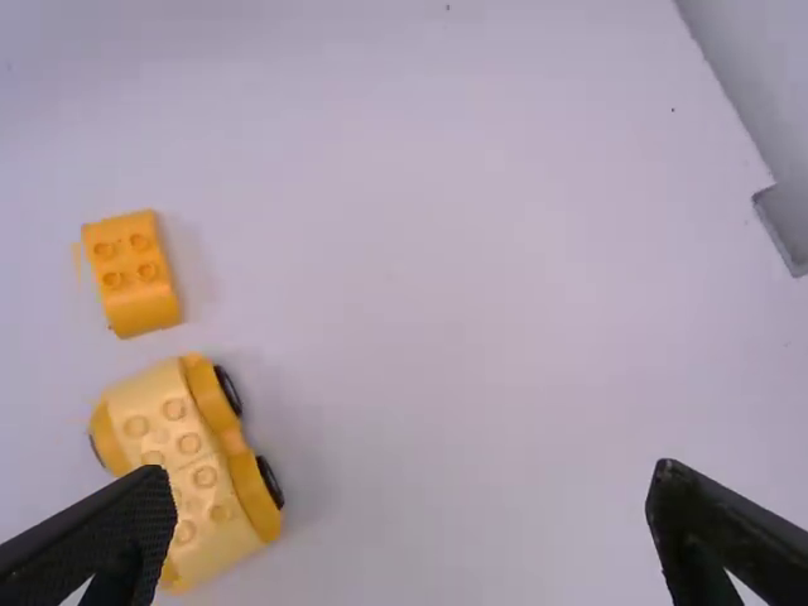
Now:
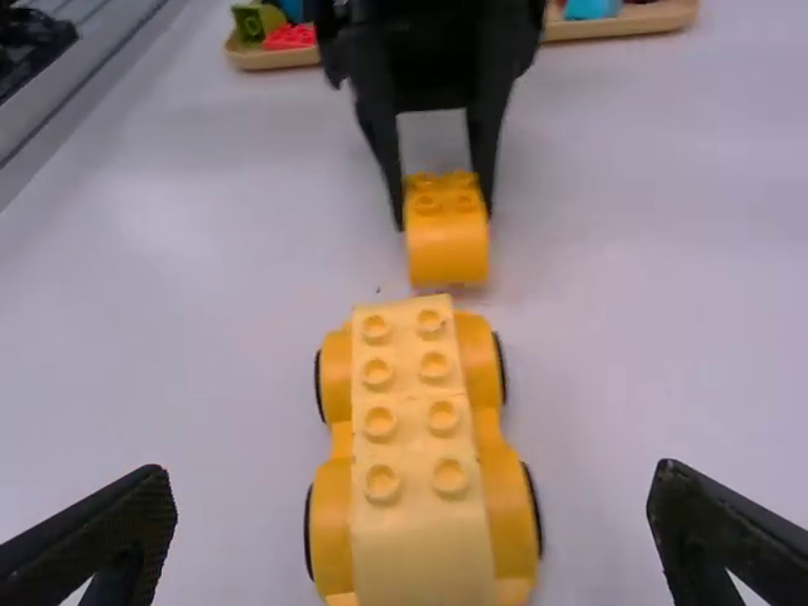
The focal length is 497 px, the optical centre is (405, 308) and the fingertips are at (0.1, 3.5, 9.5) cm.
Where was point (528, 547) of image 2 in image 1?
[275, 517]
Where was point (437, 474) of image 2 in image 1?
[212, 515]
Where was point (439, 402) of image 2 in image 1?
[200, 469]
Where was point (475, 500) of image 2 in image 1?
[239, 517]
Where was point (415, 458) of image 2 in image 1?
[196, 510]
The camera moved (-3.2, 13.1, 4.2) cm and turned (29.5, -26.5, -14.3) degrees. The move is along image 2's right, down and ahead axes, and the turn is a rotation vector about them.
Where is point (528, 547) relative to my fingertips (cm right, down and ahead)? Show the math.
Match in image 1: (275, 517)
Lens distortion: small
Corrected for the turn = (275, 517) rotated by (-29.5, 26.5, 14.3) degrees = (398, 892)
Parallax in y = 892 - 547 = 345 px
Pixels from centre = 892 - 308 = 584 px
Depth = (focal length * move down - pixels from centre * move ahead) / parallax = (497 * 13.1 - 584 * 4.2) / 345 = (6510.7 - 2452.8) / 345 = 4057.9 / 345 = 11.8 cm
Right of the camera = (x - centre x) * depth / focal length = (528 - 405) * 11.8 / 497 = 2.9 cm
Down from the camera = (y - centre y) * depth / focal length = (547 - 308) * 11.8 / 497 = 5.7 cm
From the fingertips = (right, down, depth) - fingertips = (2.9, 5.7, 11.8) - (0.1, 3.5, 9.5) = (2.8, 2.2, 2.3) cm
Between the fingers? no
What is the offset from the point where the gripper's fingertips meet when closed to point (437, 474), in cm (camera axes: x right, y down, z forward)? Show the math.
Match in image 1: (212, 515)
Lens distortion: small
Corrected for the turn = (212, 515) rotated by (-29.5, 26.5, 14.3) degrees = (330, 834)
Parallax in y = 834 - 474 = 360 px
Pixels from centre = 834 - 308 = 526 px
Depth = (focal length * move down - pixels from centre * move ahead) / parallax = (497 * 13.1 - 526 * 4.2) / 360 = (6510.7 - 2209.2) / 360 = 4301.5 / 360 = 11.9 cm
Right of the camera = (x - centre x) * depth / focal length = (437 - 405) * 11.9 / 497 = 0.8 cm
Down from the camera = (y - centre y) * depth / focal length = (474 - 308) * 11.9 / 497 = 4.0 cm
From the fingertips = (right, down, depth) - fingertips = (0.8, 4.0, 11.9) - (0.1, 3.5, 9.5) = (0.7, 0.5, 2.4) cm
Between the fingers? no
